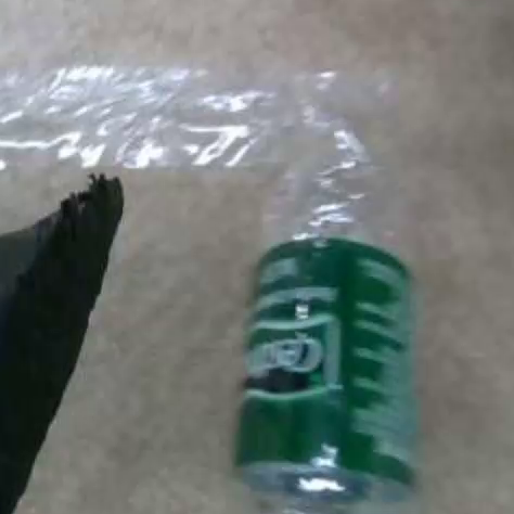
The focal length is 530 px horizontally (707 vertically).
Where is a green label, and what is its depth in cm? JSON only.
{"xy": [328, 350], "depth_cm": 16.1}
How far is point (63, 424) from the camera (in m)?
0.20
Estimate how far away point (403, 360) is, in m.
0.17
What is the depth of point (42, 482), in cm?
19.2
